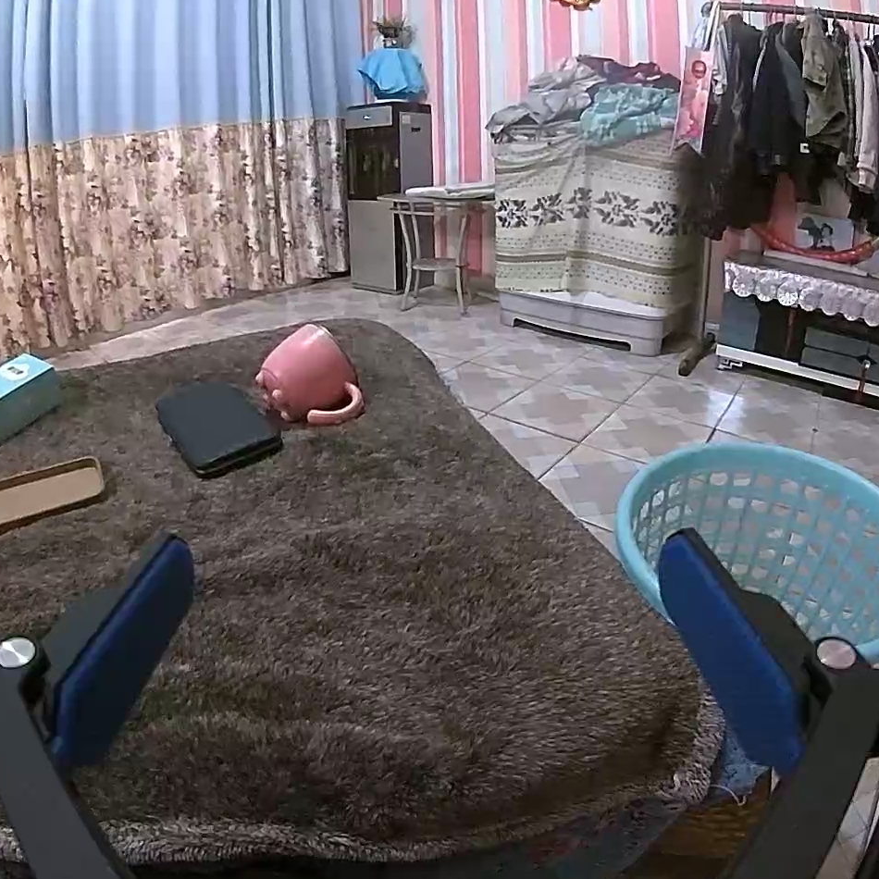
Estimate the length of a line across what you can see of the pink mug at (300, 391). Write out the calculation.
Actual size: about 8.5 cm
Endpoints: (272, 410), (349, 359)
Size in the image = sqrt((349 - 272)^2 + (410 - 359)^2) = 92 px
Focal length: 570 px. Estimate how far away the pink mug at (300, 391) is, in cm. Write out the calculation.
Depth = focal length * actual size / size in the image = 570 * 8.5 / 92 = 52.7 cm
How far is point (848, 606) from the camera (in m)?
0.350
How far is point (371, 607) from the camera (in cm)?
30.0
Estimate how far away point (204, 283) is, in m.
2.774
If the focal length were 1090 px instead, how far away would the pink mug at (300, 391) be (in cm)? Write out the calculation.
Depth = focal length * actual size / size in the image = 1090 * 8.5 / 92 = 100.7 cm
